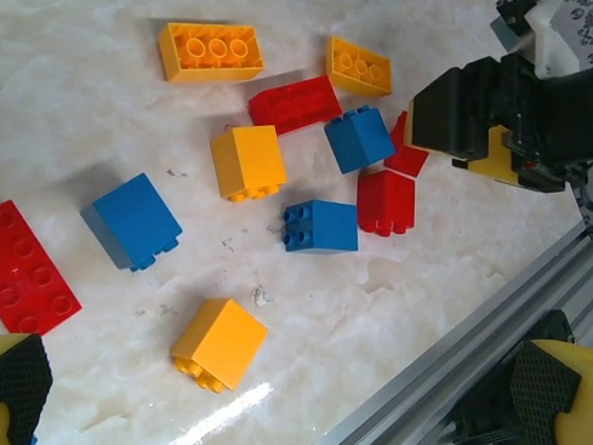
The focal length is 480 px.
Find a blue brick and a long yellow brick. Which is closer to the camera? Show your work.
Blue brick: at (134, 220), depth ≈ 24.4 cm
Long yellow brick: at (212, 51), depth ≈ 31.7 cm
Comparison: 24.4 < 31.7
Answer: blue brick
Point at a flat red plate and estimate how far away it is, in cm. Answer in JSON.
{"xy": [12, 264], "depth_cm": 22.0}
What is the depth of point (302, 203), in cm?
31.8
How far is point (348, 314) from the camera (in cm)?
34.8
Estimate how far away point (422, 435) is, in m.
0.36
